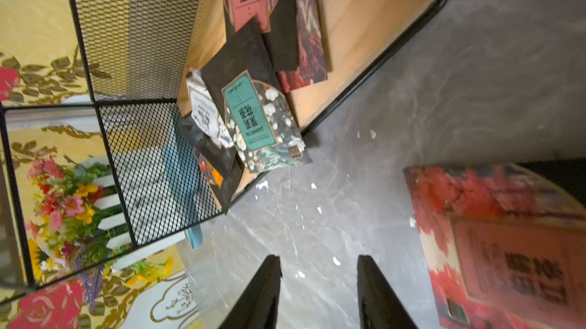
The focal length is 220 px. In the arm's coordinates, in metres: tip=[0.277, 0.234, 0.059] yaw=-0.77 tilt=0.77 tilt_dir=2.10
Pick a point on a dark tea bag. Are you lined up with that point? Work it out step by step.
Dark tea bag: pixel (238, 75)
Going straight down, the gripper lands at: (315, 267)
Error right in the image ≈ -0.092 m
Error up in the image ≈ 0.076 m
Image right, in the arm's axes = (cos(yaw), sin(yaw)) = (cos(-0.77), sin(-0.77)) = (0.718, -0.696)
Image up, in the arm's axes = (-sin(yaw), cos(yaw)) = (0.696, 0.718)
Move = error right * image right + error up * image up = -0.092 * (0.718, -0.696) + 0.076 * (0.696, 0.718) = (-0.013, 0.119) m
Goal = tip + move = (0.277, 0.234) + (-0.013, 0.119) = (0.264, 0.353) m
Length of the move = sqrt((-0.013)^2 + 0.119^2) = 0.120 m
Lined up (within 0.02 m)? 0.120 >= 0.02, so no
